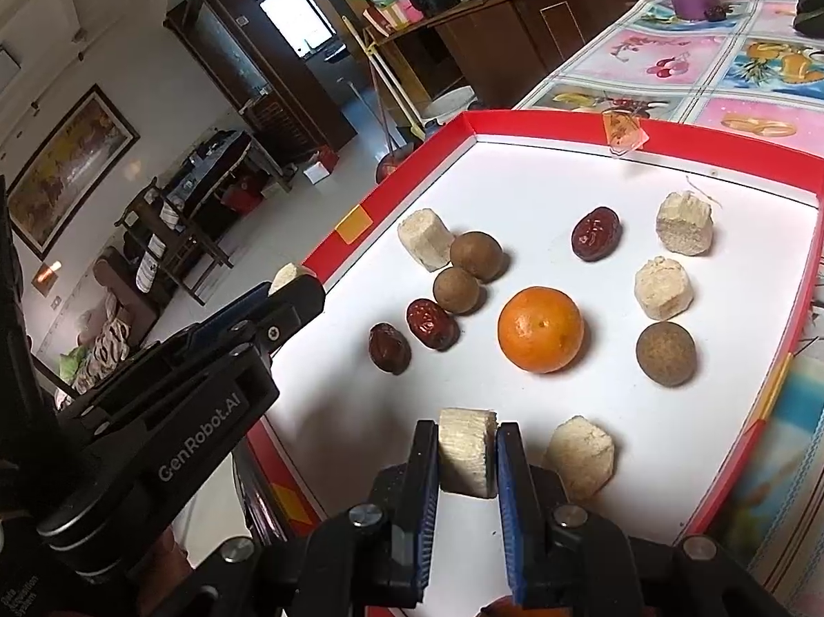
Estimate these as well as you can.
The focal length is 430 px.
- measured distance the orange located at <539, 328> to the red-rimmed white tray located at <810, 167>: 15 centimetres
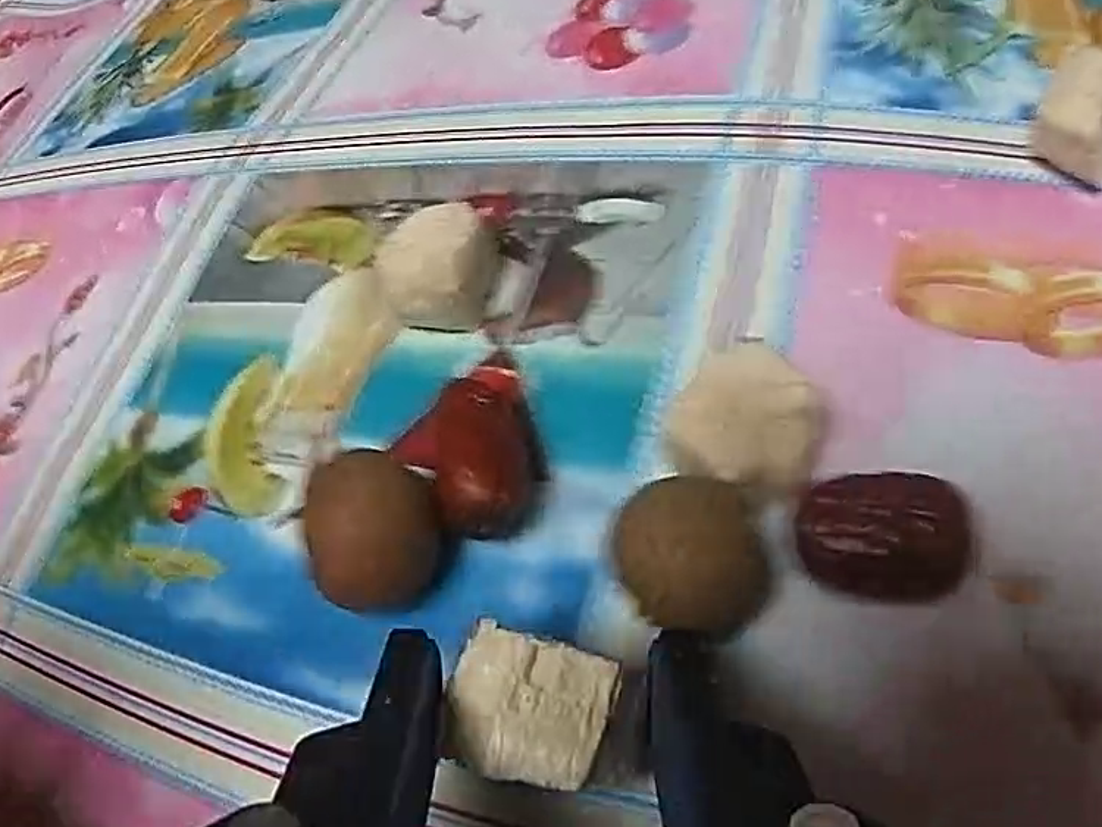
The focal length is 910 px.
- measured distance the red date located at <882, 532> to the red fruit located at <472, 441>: 6 centimetres
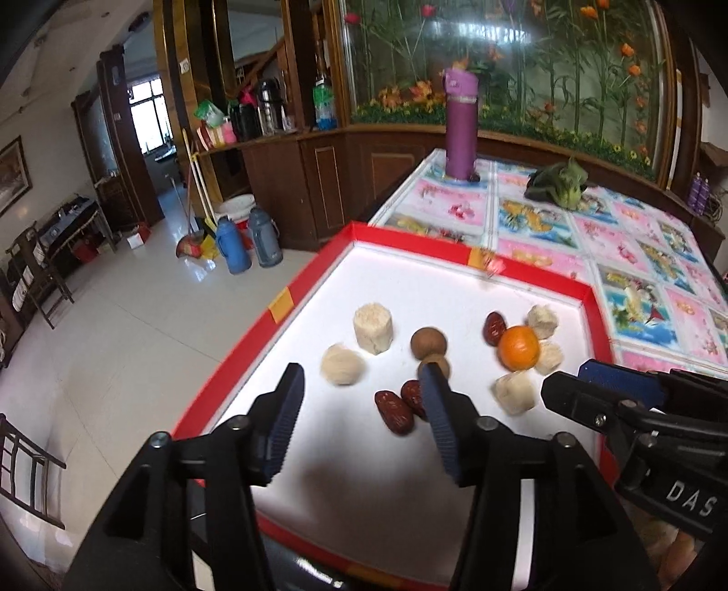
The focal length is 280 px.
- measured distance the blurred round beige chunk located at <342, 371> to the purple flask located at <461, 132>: 47 centimetres
